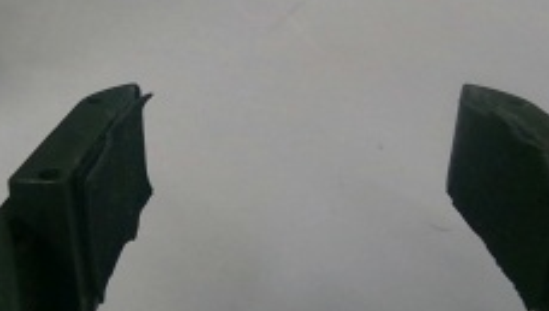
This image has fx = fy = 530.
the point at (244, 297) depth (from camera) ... 154 mm.
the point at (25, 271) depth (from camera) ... 71 mm.
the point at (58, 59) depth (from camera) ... 236 mm.
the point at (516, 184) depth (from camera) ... 84 mm.
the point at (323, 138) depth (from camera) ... 193 mm.
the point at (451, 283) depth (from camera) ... 154 mm.
